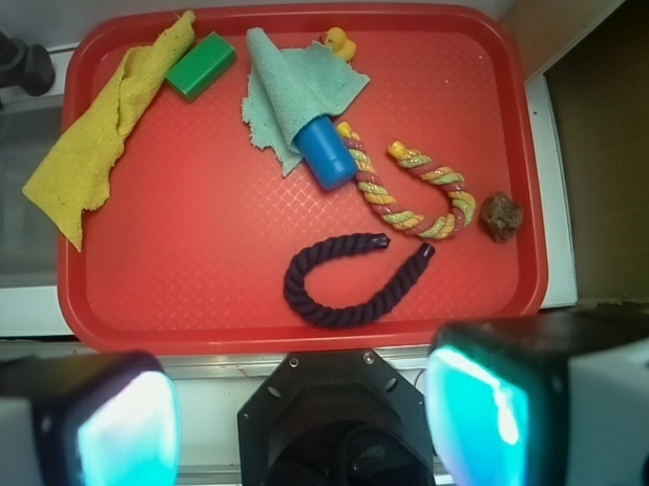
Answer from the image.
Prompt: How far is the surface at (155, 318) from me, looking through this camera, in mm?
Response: 277mm

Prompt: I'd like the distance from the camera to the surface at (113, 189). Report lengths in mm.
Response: 285mm

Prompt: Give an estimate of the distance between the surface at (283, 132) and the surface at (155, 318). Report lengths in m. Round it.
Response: 0.19m

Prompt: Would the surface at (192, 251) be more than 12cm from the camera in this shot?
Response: yep

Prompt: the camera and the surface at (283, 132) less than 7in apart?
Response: nope

